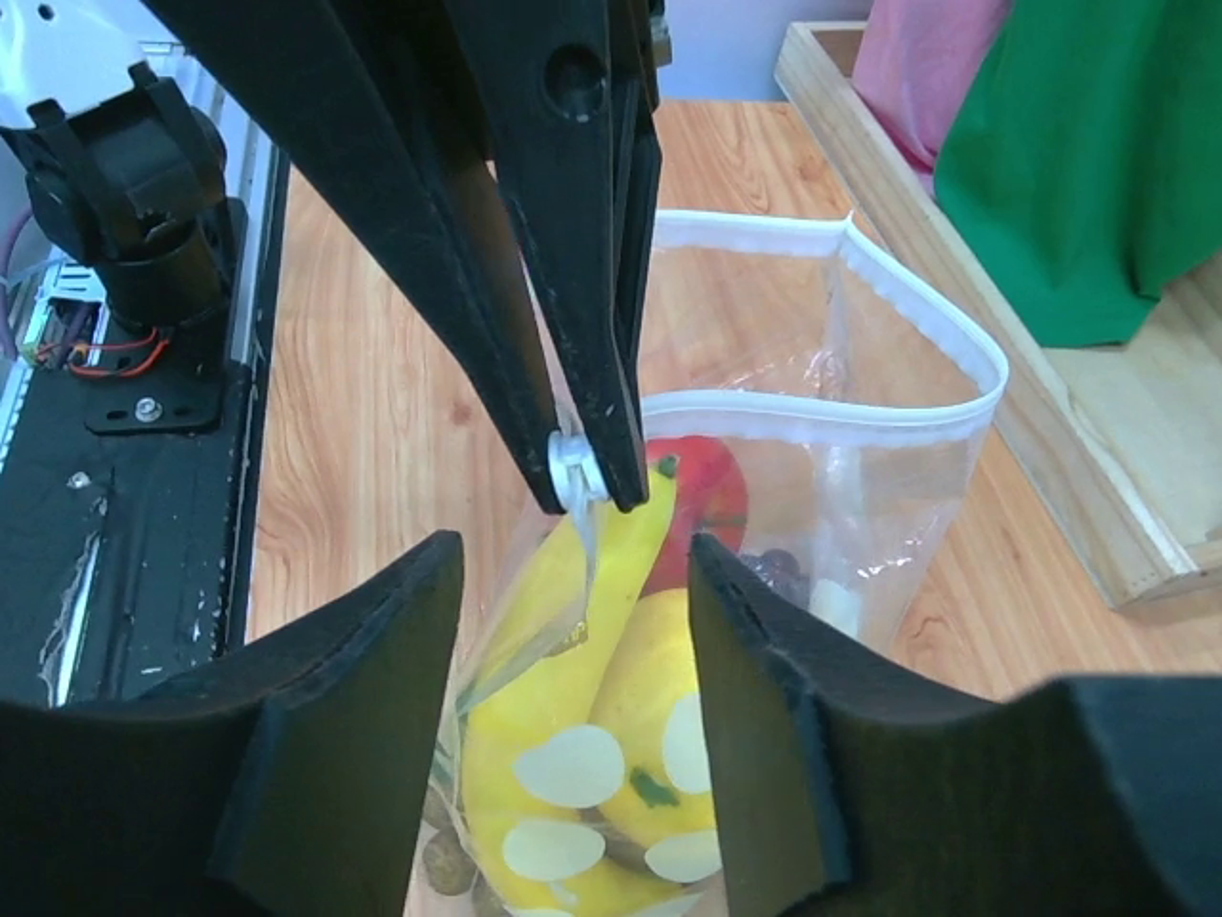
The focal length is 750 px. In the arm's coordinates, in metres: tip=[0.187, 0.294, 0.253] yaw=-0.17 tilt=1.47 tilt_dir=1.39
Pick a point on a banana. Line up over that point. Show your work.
Banana: pixel (537, 851)
Spot straight below the gripper: (573, 551)
Offset right in the image ≈ 0.003 m
Offset up in the image ≈ -0.043 m
Image right, in the arm's axes = (cos(yaw), sin(yaw)) = (cos(-0.17), sin(-0.17)) = (0.986, -0.169)
Image up, in the arm's axes = (-sin(yaw), cos(yaw)) = (0.169, 0.986)
Move = offset right × image right + offset up × image up = 0.003 × (0.986, -0.169) + (-0.043) × (0.169, 0.986) = (-0.004, -0.043) m
Goal = tip + move = (0.187, 0.294) + (-0.004, -0.043) = (0.183, 0.251) m
Distance to move = √((-0.004)² + (-0.043)²) = 0.043 m
Lined up before moving (within 0.02 m)? 0.043 ≥ 0.02, so no
